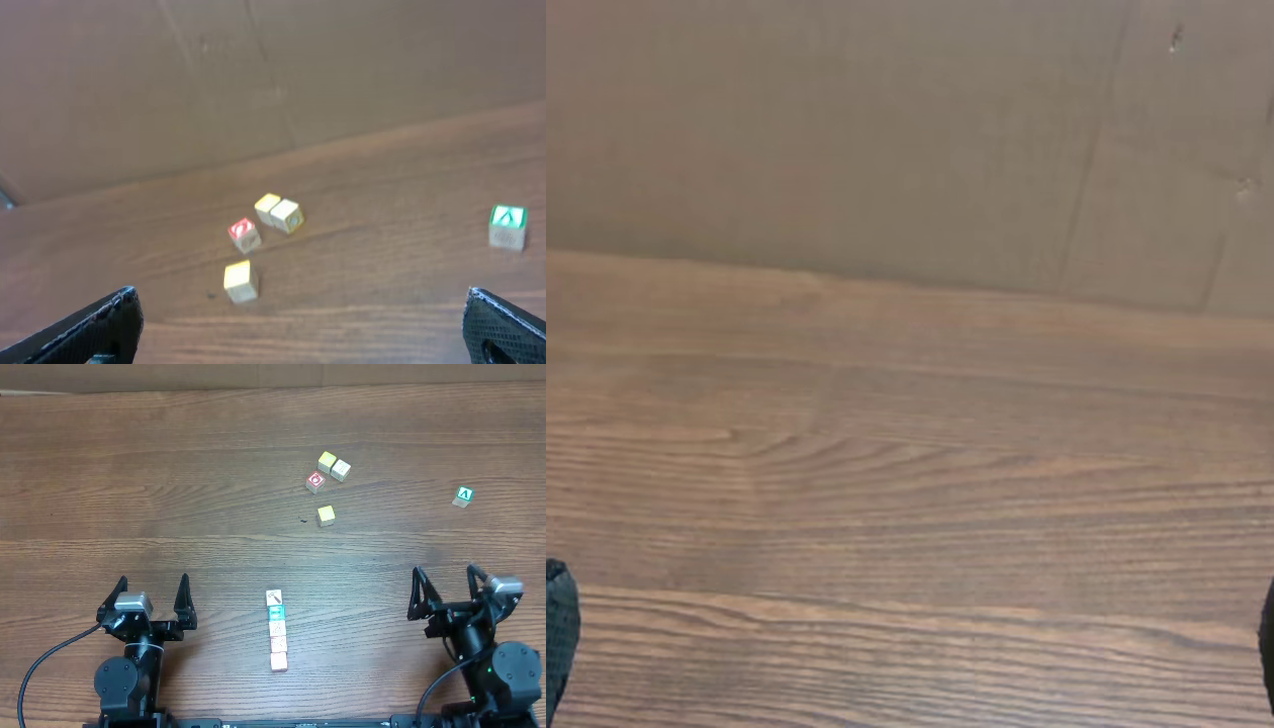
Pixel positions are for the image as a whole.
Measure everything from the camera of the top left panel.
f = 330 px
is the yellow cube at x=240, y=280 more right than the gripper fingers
no
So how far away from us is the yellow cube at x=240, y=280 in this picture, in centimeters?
36.7 centimeters
